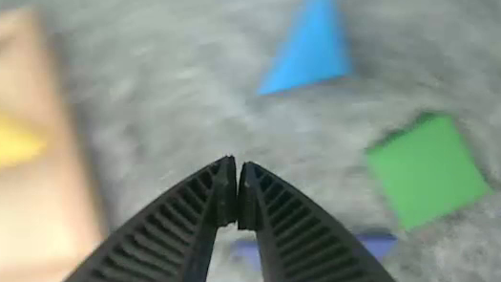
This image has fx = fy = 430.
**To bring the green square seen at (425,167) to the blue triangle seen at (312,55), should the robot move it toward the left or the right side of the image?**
left

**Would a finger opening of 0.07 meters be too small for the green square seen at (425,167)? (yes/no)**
no

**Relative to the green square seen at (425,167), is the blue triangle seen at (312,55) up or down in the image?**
up

